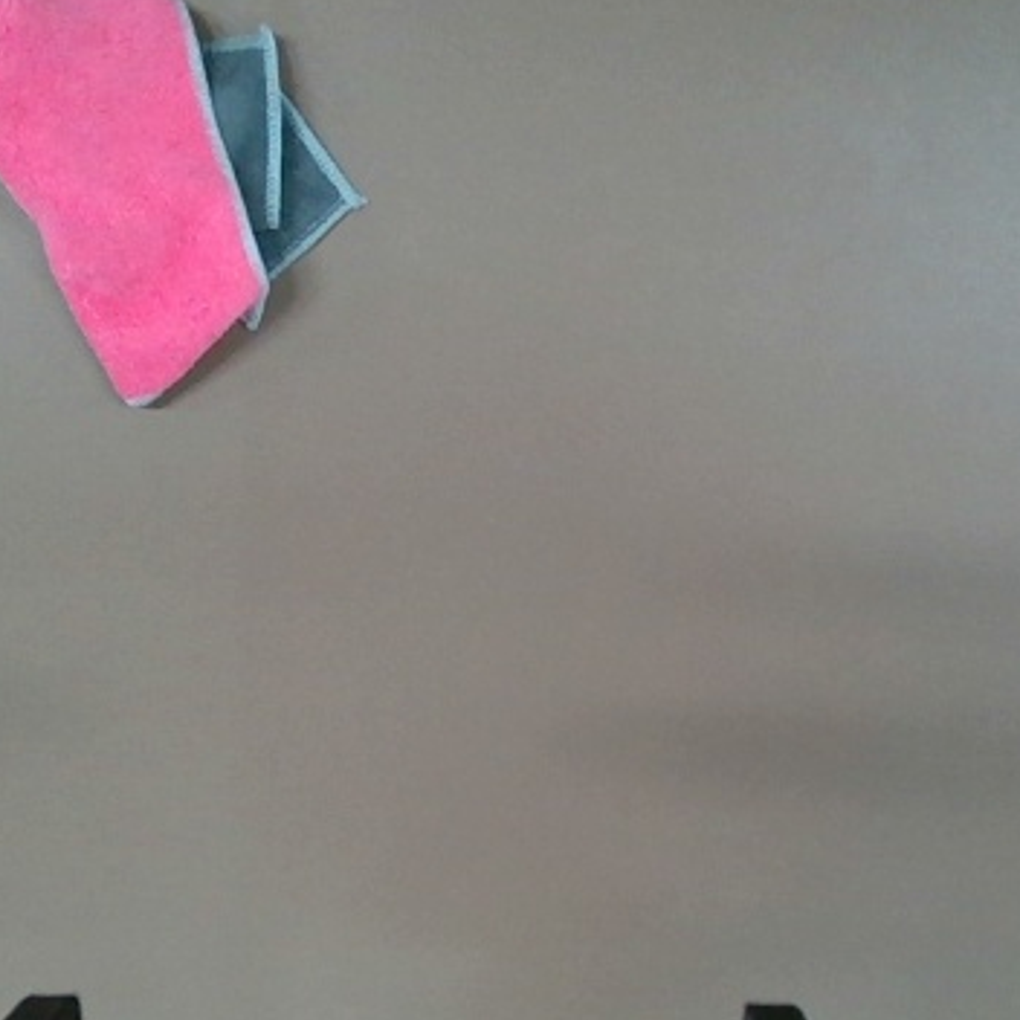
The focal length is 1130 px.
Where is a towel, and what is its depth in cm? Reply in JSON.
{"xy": [120, 178], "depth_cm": 49.4}
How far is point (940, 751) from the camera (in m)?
0.613
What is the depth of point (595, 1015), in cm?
65.3
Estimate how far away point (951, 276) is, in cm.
54.1
